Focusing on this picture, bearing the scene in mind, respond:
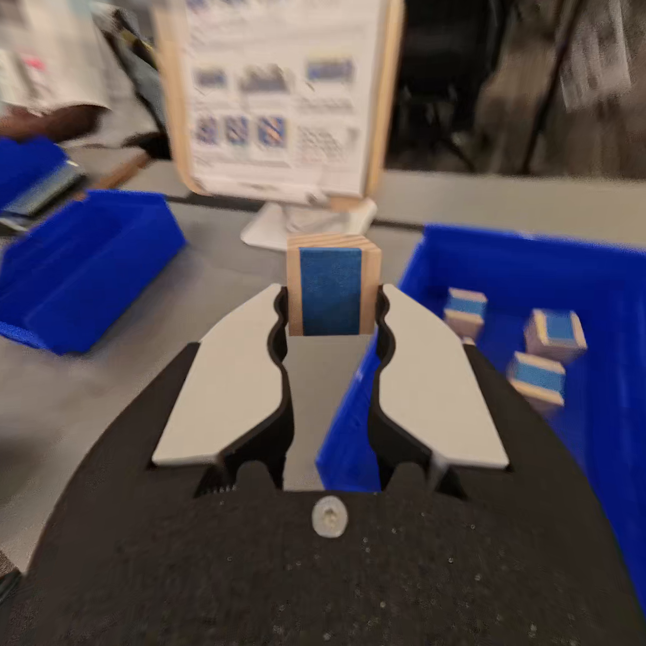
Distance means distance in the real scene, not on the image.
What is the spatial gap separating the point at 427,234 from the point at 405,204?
228 millimetres

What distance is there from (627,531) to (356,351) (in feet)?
0.866

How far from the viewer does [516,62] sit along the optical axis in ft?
8.115

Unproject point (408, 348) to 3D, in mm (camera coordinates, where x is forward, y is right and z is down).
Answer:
(90, 27, 7)

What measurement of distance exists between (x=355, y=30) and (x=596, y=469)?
466 mm

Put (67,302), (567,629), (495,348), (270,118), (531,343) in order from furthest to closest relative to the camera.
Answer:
(67,302)
(270,118)
(495,348)
(531,343)
(567,629)

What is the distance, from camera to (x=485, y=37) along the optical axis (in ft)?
3.797

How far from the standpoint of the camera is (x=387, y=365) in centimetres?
8.5

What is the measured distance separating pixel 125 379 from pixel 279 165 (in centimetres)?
36.3

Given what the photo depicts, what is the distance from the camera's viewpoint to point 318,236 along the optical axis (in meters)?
0.145

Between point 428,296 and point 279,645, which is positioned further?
point 428,296

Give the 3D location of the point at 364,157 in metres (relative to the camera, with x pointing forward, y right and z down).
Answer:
(0.330, 0.049, -0.191)

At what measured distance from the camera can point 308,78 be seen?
1.068 feet

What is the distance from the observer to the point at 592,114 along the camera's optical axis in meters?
1.764

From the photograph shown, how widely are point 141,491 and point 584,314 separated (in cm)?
42.8

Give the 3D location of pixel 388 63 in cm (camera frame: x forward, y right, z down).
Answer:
(28.7, 6.7, -26.4)

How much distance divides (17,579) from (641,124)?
9.674ft

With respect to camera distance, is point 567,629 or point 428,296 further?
point 428,296

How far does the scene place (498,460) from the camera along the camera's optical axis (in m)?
0.062

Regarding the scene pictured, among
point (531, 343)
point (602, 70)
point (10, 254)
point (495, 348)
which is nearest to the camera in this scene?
point (531, 343)

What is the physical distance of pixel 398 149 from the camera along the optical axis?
77.42 inches

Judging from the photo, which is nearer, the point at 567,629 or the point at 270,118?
the point at 567,629

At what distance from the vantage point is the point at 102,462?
0.209 feet
